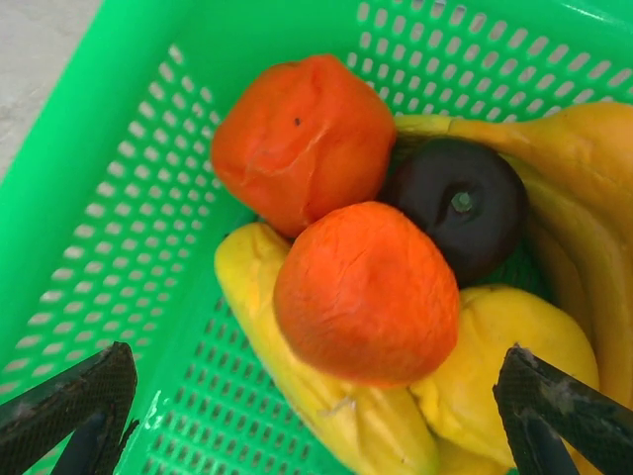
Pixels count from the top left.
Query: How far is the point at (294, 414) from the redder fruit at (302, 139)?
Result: Going straight from the point at (294, 414) to the redder fruit at (302, 139) covers 12.8 cm.
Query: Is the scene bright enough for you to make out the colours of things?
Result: Yes, the scene is well lit and the colours show clearly.
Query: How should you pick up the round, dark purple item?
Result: Close your fingers gently around its sides, taking care not to knock the items packed against it.
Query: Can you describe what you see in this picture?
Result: I'm looking down into a green plastic basket with holes in its sides, holding two orange-red round items, a dark purple one and several yellow ones that look like fruit, with my two dark gripper fingers at the lower edges.
